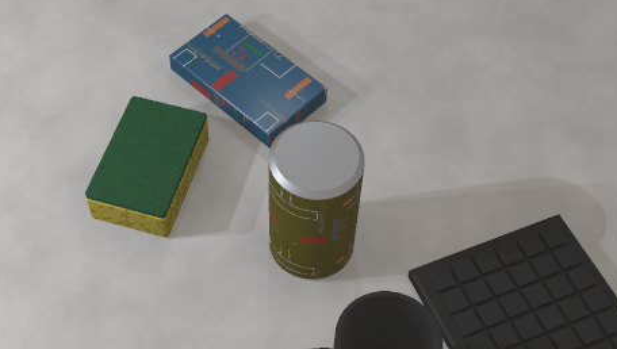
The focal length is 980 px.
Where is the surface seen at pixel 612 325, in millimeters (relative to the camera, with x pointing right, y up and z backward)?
(216, -107, -731)

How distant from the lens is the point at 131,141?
0.784m

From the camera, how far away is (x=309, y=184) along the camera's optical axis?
66.4cm

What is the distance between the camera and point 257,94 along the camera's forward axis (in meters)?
0.835

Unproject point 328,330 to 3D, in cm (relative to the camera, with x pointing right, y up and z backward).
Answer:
(1.4, -11.5, -73.9)

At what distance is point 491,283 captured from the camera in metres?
0.746

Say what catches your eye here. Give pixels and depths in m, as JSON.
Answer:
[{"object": "box", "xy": [248, 79], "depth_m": 0.844}, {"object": "can", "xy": [314, 198], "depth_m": 0.662}]

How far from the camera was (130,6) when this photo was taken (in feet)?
3.006

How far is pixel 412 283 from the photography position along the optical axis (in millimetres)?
760

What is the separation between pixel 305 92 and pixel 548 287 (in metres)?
0.251

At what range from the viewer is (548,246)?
2.513ft

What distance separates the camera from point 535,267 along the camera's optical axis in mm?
755
